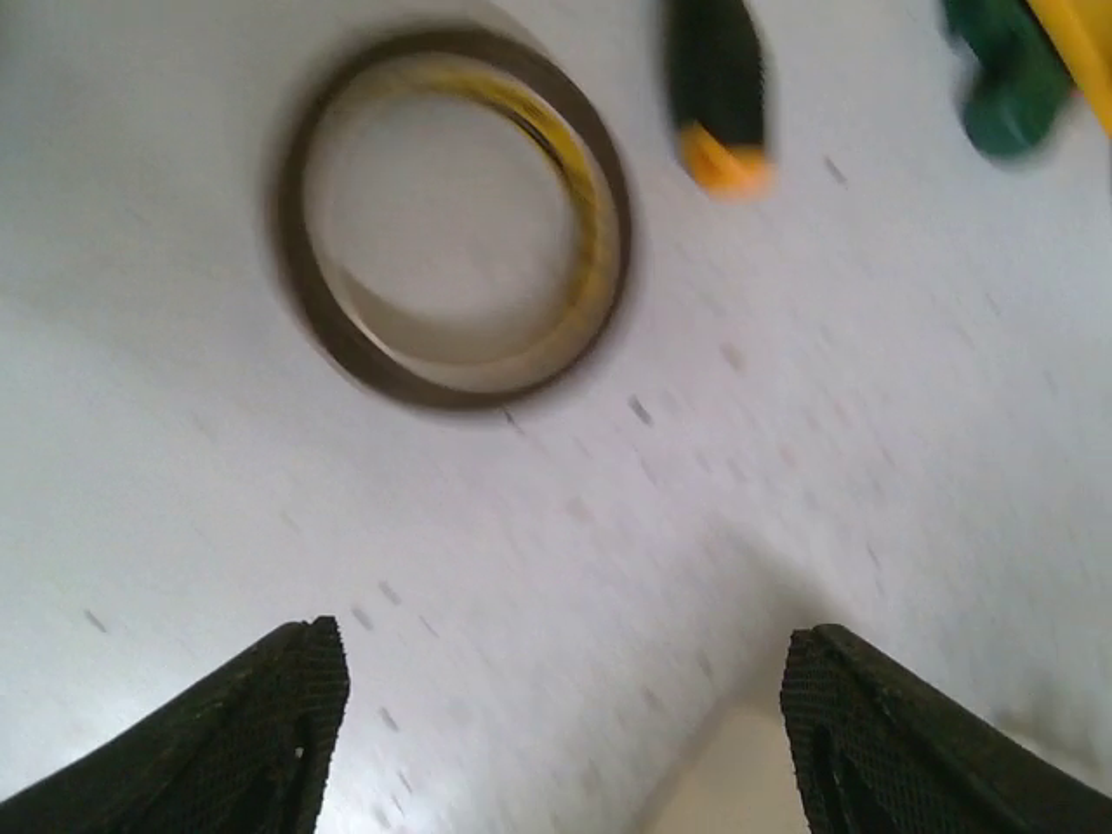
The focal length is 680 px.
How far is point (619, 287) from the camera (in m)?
0.204
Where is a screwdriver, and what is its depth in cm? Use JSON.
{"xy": [716, 96], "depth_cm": 19.8}
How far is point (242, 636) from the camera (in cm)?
17.2
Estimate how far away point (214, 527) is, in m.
0.167
